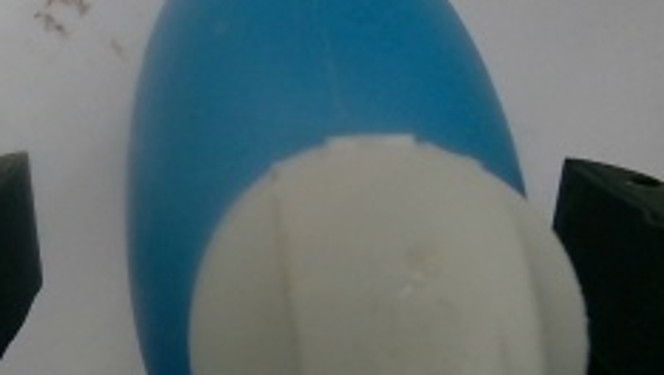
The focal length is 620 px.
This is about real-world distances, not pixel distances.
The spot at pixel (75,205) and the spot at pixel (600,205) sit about 191 mm from each other.
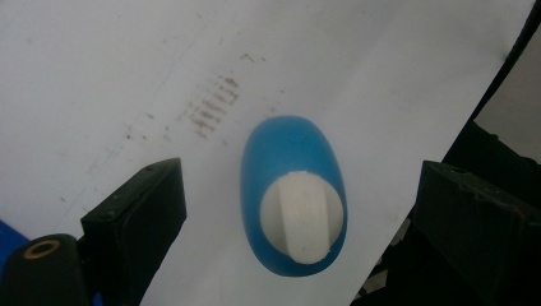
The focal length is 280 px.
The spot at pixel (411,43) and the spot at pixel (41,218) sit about 445 mm from each other.
